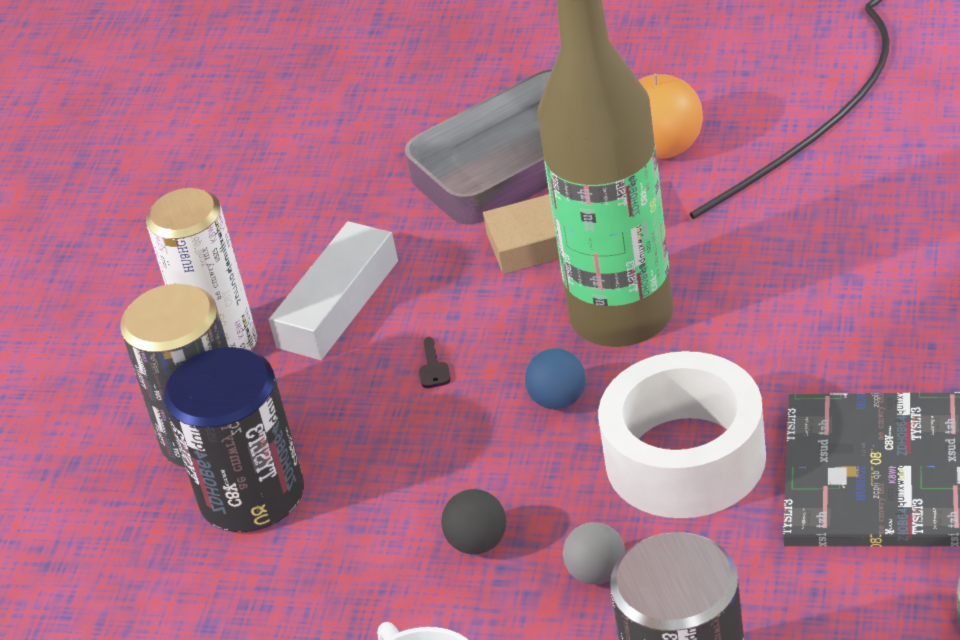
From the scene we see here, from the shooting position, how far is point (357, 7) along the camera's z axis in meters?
2.000

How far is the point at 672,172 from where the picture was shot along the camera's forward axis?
1.776 metres

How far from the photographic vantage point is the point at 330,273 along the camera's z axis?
169.9cm

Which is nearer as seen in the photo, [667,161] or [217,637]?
[217,637]

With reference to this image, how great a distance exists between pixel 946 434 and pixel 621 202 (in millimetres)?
265

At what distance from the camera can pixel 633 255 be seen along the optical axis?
158.8cm

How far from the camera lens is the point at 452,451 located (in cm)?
158.9

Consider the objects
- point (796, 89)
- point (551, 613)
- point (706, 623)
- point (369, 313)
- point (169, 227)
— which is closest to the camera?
point (706, 623)

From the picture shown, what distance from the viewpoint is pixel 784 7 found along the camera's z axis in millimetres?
1913

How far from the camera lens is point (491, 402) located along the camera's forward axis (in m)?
1.619

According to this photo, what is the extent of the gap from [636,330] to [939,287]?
218 millimetres

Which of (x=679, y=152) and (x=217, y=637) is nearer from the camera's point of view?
(x=217, y=637)

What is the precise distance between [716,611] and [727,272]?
1.386 ft

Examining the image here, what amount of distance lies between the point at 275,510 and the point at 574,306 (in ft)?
0.858

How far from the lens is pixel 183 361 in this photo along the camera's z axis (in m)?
1.538

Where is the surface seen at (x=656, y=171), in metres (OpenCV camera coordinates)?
(0.120, -0.101, 1.571)

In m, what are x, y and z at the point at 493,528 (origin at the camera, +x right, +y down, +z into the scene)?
(0.009, 0.135, 1.492)

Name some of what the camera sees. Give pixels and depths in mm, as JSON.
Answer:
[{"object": "ball", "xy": [592, 552], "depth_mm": 1457}]
